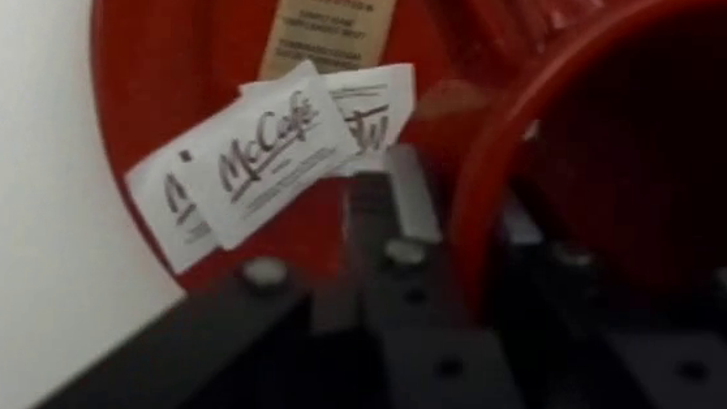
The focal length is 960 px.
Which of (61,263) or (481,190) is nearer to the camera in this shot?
(481,190)

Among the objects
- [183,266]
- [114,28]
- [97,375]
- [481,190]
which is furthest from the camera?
[183,266]

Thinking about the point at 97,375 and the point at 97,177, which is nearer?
the point at 97,375

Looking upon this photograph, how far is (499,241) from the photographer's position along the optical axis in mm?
144

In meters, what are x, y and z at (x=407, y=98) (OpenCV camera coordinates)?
(0.015, -0.039, 0.346)

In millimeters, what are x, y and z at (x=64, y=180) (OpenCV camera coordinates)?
(-106, -8, 330)

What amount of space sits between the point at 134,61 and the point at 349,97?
0.258ft

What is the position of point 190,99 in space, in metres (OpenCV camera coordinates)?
(-0.059, -0.036, 0.321)

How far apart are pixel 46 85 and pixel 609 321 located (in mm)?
248

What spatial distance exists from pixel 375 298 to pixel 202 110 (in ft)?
0.70

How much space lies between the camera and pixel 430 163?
16.9 cm

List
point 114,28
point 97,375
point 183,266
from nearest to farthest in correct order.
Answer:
1. point 97,375
2. point 114,28
3. point 183,266

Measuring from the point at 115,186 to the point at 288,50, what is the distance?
77 millimetres

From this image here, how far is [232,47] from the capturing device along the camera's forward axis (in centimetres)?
32.9

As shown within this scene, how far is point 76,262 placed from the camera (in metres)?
0.34

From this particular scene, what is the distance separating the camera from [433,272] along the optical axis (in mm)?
128

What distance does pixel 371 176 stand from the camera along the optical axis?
0.17 metres

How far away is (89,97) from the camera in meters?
0.32

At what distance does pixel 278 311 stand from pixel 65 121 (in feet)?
0.76

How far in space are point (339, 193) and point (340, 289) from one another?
0.22m

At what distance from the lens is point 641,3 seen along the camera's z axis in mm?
132

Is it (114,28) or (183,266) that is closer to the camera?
(114,28)

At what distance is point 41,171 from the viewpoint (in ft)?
1.07
